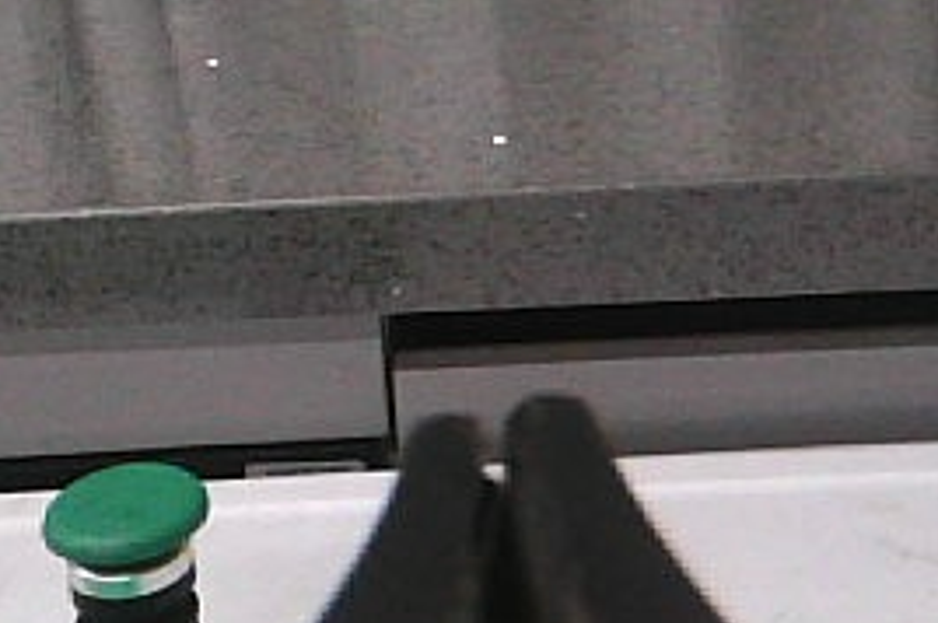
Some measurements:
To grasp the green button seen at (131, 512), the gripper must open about 3.7 cm.
